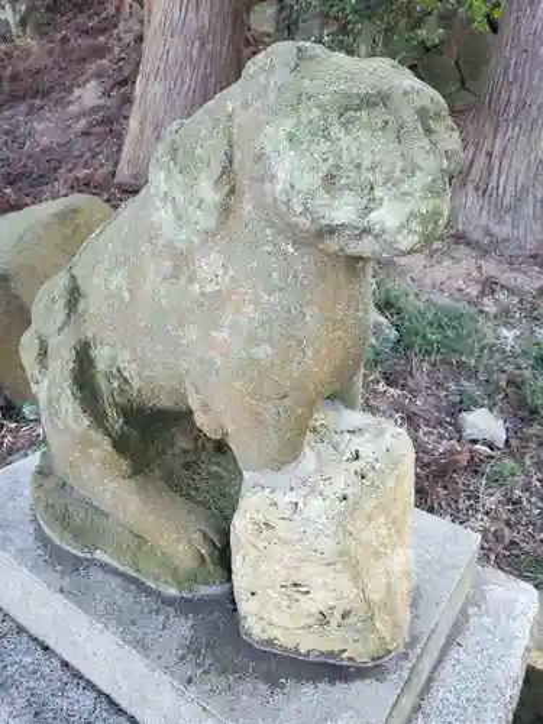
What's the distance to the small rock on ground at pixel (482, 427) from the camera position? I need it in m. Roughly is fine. 2.6 m
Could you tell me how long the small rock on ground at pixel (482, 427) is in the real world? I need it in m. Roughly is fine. 0.1 m
